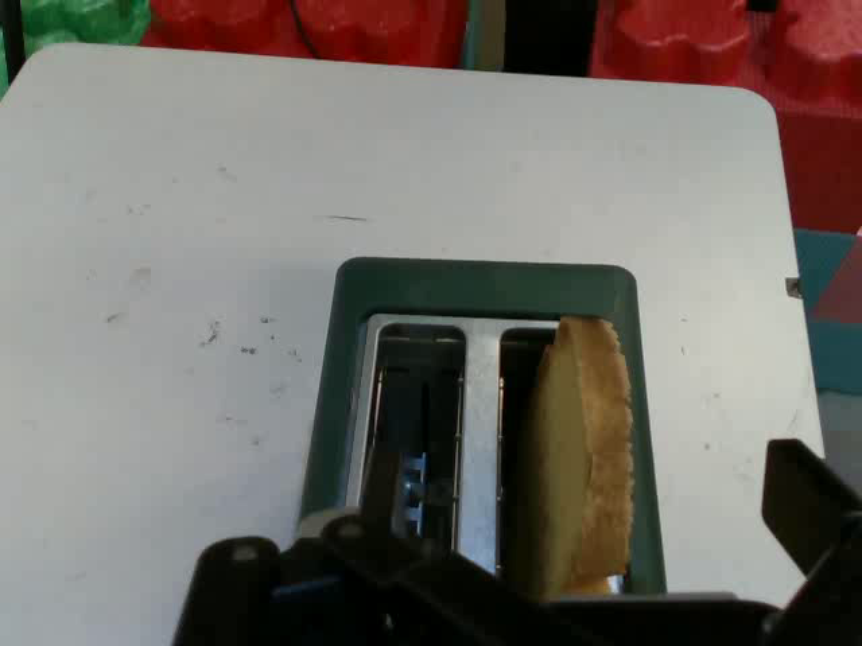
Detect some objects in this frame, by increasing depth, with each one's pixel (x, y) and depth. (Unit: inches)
- bread slice: [573, 516], 9.9 in
- green plastic object: [364, 287], 13.5 in
- green toaster: [434, 361], 13.7 in
- red plastic object: [804, 58], 30.6 in
- red plastic object: [703, 41], 31.8 in
- red plastic object: [427, 32], 34.8 in

